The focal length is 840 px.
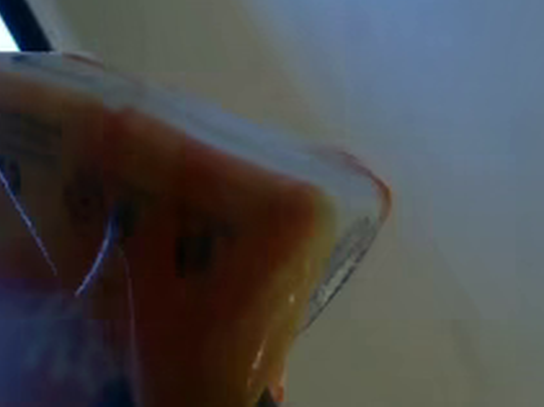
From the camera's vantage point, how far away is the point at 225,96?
210mm

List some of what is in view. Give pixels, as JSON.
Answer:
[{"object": "orange packet", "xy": [132, 279]}]

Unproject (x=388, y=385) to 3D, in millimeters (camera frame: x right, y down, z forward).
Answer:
(34, 54, 265)

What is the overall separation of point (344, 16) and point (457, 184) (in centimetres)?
5.0

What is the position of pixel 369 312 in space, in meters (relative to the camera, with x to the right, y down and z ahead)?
(0.027, 0.031, 0.246)

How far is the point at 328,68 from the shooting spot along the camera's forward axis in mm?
194

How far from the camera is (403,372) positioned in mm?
259

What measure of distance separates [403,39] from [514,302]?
0.08 m

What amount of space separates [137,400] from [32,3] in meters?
0.10

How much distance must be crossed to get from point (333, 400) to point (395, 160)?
0.10 metres

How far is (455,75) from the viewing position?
0.18 meters

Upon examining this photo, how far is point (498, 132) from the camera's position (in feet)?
0.63

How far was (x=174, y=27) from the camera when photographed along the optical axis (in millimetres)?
201

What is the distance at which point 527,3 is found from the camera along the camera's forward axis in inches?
6.64

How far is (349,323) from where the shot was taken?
0.25 meters
